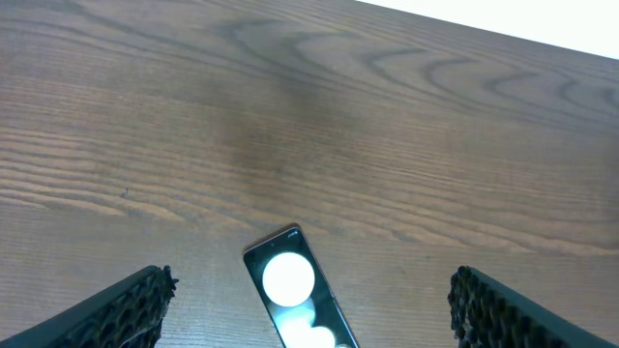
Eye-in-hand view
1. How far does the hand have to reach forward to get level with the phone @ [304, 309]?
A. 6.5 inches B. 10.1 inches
A
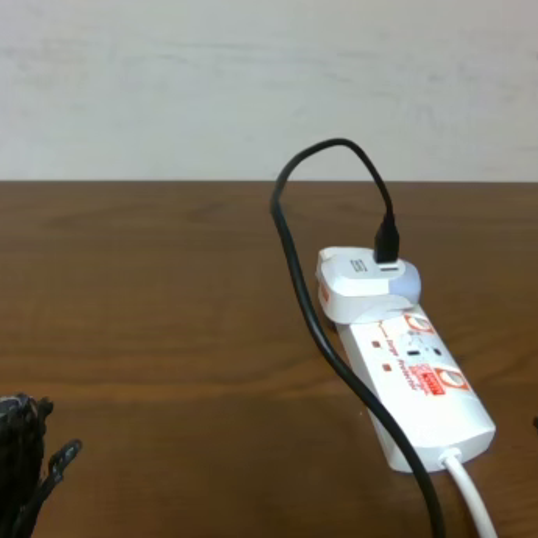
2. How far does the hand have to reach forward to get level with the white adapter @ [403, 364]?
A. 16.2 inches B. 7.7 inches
B
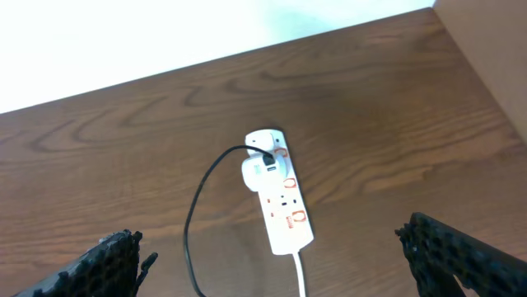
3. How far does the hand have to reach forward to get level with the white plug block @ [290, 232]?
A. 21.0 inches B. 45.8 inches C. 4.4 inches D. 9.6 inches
D
